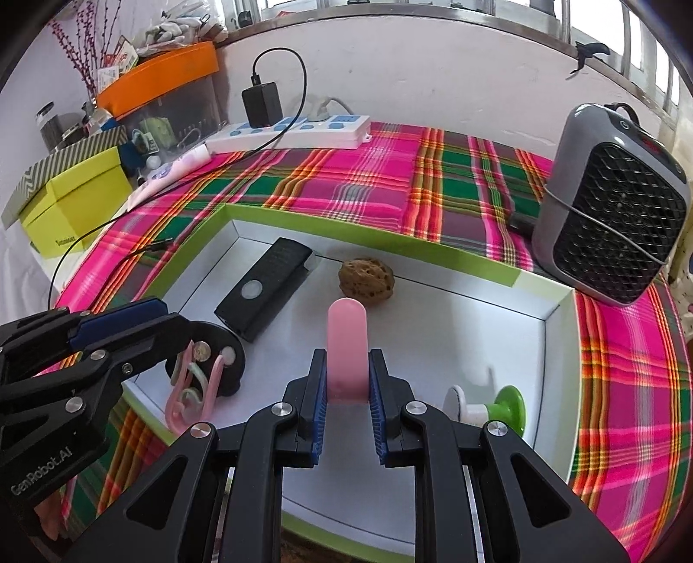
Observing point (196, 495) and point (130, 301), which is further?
point (130, 301)

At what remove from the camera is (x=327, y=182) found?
0.243 metres

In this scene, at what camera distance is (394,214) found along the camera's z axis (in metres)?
0.204

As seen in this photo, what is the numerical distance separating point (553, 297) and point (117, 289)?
0.346m

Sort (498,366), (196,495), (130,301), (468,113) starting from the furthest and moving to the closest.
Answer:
1. (468,113)
2. (130,301)
3. (498,366)
4. (196,495)

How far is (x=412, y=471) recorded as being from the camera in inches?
3.89

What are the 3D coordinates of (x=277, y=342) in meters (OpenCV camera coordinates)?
(-0.038, 0.029, 0.145)

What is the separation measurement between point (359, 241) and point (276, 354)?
0.263 feet

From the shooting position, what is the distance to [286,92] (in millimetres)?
402

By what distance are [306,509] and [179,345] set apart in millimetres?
96

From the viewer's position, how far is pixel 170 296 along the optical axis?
152mm

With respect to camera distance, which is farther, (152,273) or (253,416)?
(152,273)

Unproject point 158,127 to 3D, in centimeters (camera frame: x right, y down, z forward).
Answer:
(-33.5, -29.2, 32.3)

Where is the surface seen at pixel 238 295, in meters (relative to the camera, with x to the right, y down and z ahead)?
(-0.058, 0.003, 0.140)

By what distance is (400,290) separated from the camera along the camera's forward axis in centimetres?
15.8

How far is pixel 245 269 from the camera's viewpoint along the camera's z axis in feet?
0.591

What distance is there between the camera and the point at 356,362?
10.6 cm

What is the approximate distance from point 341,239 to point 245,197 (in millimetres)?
145

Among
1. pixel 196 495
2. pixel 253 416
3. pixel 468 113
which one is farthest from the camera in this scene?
pixel 468 113

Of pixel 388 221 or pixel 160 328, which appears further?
pixel 388 221

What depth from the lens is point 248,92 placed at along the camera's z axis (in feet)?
0.905

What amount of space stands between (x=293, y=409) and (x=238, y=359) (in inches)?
2.45

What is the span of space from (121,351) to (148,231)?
22.5cm
